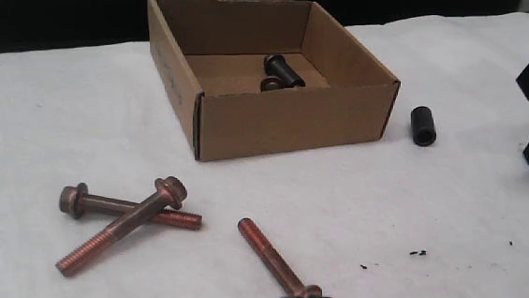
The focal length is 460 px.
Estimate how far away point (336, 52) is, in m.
0.391
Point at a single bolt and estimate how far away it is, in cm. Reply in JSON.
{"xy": [270, 254], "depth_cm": 24.6}
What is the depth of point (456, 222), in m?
0.303
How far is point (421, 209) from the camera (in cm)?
30.7
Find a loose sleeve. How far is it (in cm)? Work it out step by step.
Pixel: (422, 124)
Edges: (410, 126), (434, 126)
Size in the image = 434 − 410 = 24 px
True size ≈ 1.8 cm
Depth = focal length × true size / size in the image = 460 × 1.8 / 24 = 34.5 cm
